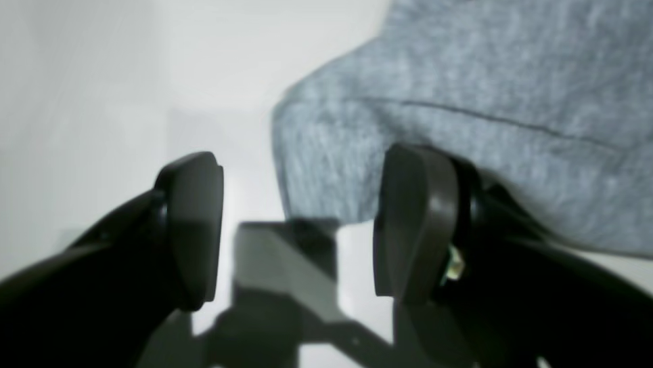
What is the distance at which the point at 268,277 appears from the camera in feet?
0.394

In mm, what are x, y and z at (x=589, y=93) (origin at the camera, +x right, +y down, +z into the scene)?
(93, -32, 135)

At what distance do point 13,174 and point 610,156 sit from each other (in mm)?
206

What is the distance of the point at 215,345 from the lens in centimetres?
11.5

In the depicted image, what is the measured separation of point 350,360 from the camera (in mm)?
117

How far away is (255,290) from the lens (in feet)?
0.391

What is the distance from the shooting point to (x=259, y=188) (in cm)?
12.5

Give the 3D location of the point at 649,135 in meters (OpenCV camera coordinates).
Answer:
(0.114, -0.017, 0.135)

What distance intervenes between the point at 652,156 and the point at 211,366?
0.167 m

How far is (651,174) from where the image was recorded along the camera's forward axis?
132 mm

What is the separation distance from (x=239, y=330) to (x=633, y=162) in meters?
0.147

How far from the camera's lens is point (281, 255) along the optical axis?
121 millimetres

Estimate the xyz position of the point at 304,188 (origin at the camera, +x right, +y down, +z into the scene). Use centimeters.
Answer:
(-0.7, 0.2, 12.2)

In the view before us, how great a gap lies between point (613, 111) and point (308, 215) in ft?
0.375

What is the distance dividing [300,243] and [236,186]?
0.029 meters

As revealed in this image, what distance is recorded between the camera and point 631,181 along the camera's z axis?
131 millimetres

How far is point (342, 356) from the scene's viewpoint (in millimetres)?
117

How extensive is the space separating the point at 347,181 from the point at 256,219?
0.033m
